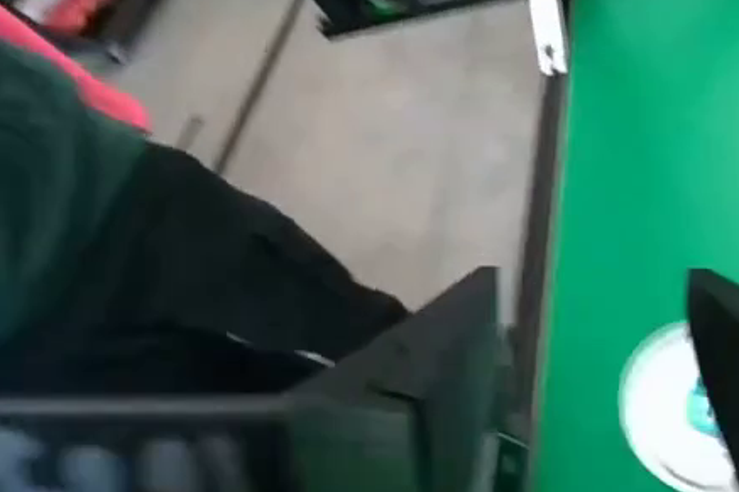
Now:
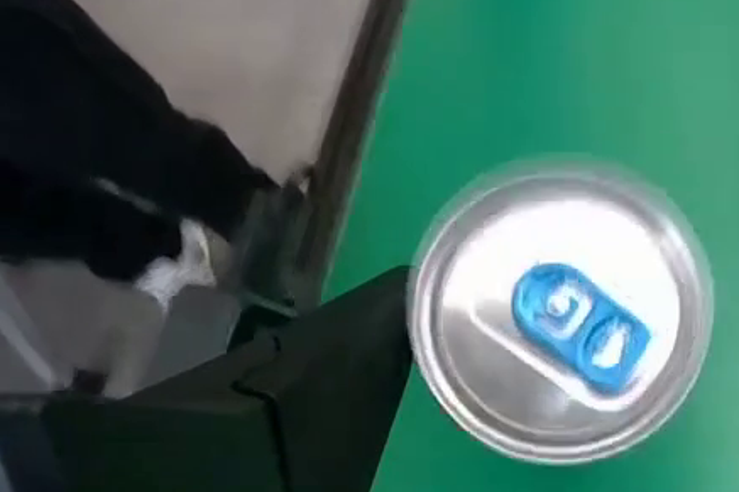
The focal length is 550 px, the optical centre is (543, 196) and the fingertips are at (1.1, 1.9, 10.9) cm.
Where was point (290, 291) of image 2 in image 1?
[514, 428]
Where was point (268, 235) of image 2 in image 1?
[498, 387]
